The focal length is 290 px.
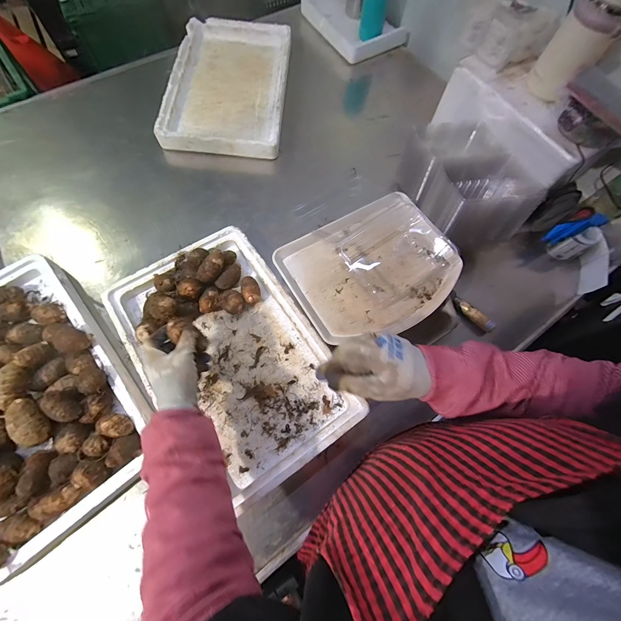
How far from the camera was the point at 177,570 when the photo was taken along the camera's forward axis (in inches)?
10.55

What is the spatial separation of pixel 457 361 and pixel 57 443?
1.953 feet

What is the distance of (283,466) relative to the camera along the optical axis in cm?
45.8

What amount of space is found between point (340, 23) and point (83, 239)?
111.1 cm

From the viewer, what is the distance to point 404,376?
31.4cm

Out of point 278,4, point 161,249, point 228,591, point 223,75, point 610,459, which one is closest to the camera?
point 610,459

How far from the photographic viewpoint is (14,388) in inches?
17.58

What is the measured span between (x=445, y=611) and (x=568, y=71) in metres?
0.883

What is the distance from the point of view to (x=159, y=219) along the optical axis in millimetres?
673

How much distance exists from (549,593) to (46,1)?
8.316 ft

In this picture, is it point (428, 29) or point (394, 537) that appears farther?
point (428, 29)

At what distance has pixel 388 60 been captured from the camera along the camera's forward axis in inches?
39.83

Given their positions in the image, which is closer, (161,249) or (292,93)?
(161,249)

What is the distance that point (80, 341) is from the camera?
47.8 centimetres

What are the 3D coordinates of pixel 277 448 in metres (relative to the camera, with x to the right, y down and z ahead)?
(-0.058, 0.237, 0.488)

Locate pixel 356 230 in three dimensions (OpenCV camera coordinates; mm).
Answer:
(85, -150, 544)

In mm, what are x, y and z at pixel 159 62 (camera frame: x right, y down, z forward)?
(-442, -721, 845)

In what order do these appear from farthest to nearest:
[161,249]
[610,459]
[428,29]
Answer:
[428,29] → [161,249] → [610,459]

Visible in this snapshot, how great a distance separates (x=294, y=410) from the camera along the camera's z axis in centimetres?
51.0

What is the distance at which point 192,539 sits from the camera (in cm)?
28.5

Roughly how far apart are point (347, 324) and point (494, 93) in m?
0.637

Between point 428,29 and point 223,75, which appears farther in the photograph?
point 428,29

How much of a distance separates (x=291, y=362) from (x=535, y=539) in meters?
0.414
